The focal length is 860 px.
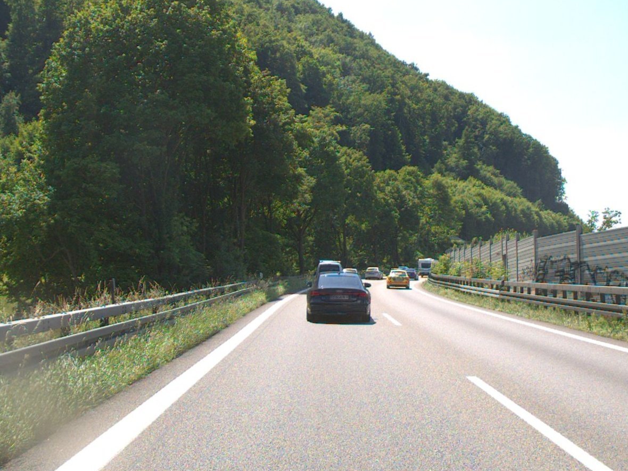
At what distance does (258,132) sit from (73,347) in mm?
47102

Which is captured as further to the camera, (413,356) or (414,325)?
(414,325)

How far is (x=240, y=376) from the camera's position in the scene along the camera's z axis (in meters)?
12.0

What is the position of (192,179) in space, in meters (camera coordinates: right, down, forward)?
(-8.08, -3.57, 57.96)

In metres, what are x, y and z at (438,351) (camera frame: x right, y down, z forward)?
(2.37, 2.10, 16.19)

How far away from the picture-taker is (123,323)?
13.0m

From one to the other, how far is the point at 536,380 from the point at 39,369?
676 cm

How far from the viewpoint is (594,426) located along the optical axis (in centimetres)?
832

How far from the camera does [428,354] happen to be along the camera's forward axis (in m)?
15.6

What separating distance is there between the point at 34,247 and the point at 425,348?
2949 cm

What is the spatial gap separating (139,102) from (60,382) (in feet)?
114

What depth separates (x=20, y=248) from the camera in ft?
131

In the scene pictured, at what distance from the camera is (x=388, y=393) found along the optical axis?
1046 centimetres

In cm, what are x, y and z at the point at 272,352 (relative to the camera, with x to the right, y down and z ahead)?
(-75, 203, 1566)

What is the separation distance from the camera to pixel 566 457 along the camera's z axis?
22.8 feet

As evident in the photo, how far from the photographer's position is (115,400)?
9.72m

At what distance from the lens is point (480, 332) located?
21.4 m

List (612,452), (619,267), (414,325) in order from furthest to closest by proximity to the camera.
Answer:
(619,267), (414,325), (612,452)

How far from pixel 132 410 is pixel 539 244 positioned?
32.0m

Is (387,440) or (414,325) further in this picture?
(414,325)

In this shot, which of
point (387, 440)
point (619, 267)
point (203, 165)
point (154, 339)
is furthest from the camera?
point (203, 165)

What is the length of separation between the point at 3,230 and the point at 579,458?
35346 mm

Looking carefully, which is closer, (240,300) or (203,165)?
(240,300)
